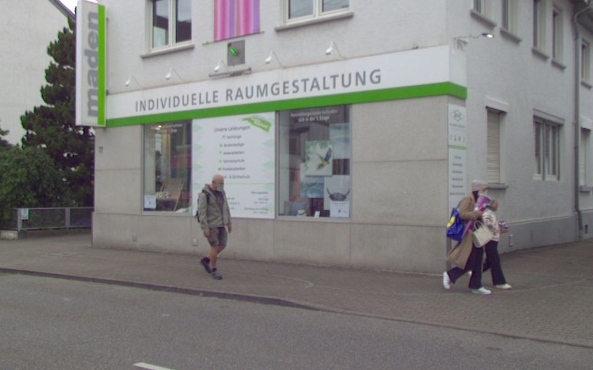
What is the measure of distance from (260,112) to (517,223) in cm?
582

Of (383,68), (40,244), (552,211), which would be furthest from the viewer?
(40,244)

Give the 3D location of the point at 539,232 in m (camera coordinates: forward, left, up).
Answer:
(15.02, -5.53, -1.05)

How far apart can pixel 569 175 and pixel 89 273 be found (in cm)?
1288

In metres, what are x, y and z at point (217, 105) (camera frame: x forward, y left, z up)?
(13.84, 1.76, 1.71)

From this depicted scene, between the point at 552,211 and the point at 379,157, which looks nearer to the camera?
the point at 379,157

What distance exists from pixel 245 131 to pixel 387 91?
336 cm

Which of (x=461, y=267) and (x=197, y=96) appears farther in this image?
(x=197, y=96)

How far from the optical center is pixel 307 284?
10.3 metres

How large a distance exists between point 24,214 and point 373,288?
1325 centimetres

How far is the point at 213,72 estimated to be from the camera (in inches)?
553

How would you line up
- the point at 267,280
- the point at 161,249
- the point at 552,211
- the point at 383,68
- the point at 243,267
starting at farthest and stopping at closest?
the point at 552,211
the point at 161,249
the point at 243,267
the point at 383,68
the point at 267,280

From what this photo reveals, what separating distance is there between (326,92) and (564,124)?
832 cm

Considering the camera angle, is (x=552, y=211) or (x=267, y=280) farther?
(x=552, y=211)

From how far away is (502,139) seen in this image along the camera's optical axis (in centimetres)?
1353

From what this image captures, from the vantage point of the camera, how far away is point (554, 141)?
17321 millimetres

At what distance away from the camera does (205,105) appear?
14022mm

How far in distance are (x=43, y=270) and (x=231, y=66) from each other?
5.68 meters

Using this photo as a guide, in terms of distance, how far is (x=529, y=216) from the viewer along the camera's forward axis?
14.7 metres

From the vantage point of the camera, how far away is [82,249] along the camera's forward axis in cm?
1618

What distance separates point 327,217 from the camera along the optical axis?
13.8 m

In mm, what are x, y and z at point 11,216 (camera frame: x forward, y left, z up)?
(19274, 8921, -978)

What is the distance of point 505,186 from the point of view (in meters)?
13.1
